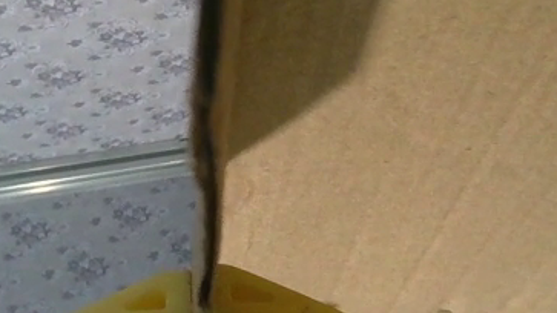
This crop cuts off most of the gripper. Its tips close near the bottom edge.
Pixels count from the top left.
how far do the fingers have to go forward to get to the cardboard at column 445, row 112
approximately 2.6 cm
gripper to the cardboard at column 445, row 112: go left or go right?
right
